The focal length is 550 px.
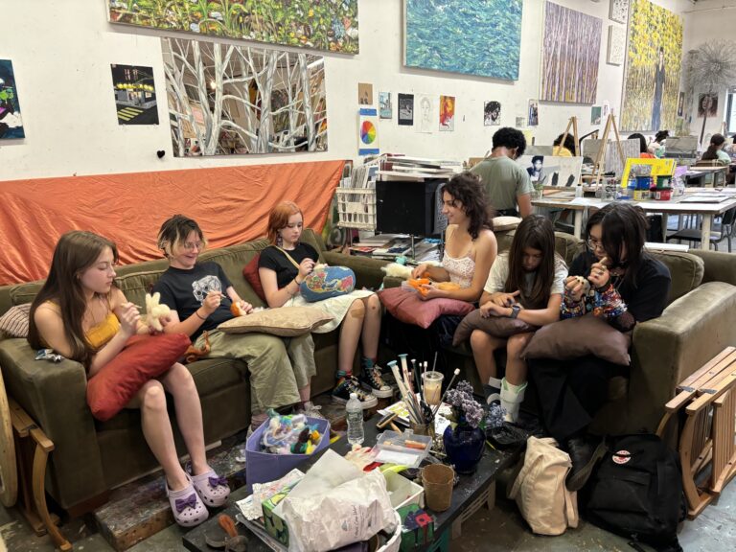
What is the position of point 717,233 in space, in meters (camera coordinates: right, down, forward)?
(3.23, -0.39, 5.06)

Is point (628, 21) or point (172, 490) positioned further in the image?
point (628, 21)

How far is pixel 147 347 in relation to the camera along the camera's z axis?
2010 mm

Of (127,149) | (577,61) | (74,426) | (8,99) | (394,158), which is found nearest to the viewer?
(74,426)

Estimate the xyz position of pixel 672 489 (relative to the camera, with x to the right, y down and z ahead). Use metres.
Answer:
(1.04, 0.73, 1.88)

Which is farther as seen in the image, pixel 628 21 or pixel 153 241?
pixel 628 21

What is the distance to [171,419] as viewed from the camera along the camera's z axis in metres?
2.20

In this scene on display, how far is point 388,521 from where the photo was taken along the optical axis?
4.55 ft

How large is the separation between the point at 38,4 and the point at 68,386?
1.78 m

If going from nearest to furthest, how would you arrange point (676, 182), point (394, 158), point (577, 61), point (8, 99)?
point (8, 99) < point (394, 158) < point (676, 182) < point (577, 61)

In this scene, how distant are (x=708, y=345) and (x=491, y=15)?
3.94 meters

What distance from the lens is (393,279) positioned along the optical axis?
10.1 ft

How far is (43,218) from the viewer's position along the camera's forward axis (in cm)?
258

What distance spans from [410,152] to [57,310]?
10.4 ft

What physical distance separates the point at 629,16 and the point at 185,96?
23.9 feet

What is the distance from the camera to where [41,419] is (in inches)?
75.0

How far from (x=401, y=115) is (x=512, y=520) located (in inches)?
127

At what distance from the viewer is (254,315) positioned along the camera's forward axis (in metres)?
2.48

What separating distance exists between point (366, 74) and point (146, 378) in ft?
9.53

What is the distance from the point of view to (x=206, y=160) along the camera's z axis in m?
3.22

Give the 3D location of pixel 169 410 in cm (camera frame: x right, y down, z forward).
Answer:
(-79, 54, 219)

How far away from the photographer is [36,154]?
2.57 metres

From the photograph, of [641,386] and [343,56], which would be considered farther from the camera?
[343,56]
